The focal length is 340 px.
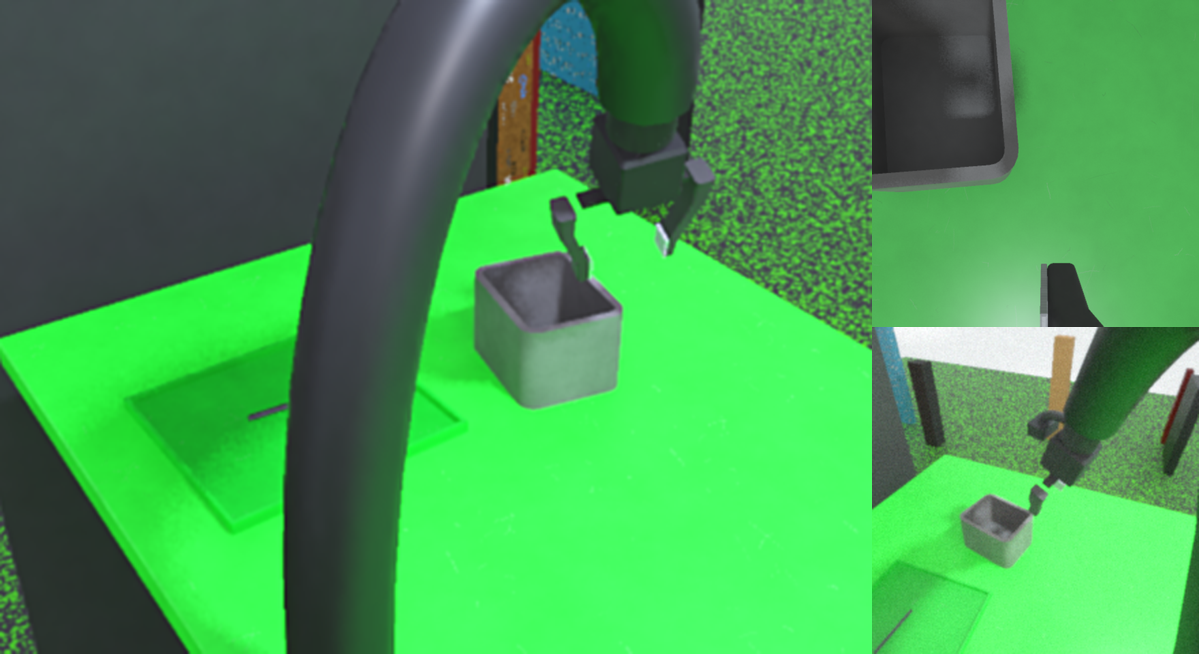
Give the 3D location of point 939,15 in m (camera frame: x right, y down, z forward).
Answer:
(-0.070, -0.107, 0.248)

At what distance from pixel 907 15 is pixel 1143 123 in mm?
205

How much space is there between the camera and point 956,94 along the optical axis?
276 mm

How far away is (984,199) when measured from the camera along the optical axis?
10.77 inches

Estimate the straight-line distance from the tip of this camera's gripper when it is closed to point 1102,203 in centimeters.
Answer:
19.8

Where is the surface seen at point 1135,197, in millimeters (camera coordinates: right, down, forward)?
(85, 29, 287)

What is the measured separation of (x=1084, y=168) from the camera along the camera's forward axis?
0.28 metres

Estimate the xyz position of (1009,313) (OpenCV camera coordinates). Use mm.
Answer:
(-20, 118, 267)

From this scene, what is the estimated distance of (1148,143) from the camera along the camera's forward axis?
11.54 inches

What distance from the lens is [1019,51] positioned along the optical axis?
0.29 metres

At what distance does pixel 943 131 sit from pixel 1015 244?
10.7 centimetres

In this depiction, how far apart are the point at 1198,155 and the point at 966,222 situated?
208 mm

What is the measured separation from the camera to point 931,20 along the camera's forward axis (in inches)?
10.02

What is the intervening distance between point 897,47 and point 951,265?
17.7 cm

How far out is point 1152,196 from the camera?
28.9cm

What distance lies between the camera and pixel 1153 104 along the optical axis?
0.975ft

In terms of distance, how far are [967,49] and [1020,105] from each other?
63 mm

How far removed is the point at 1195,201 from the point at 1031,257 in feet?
0.49

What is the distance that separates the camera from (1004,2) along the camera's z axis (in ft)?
0.67
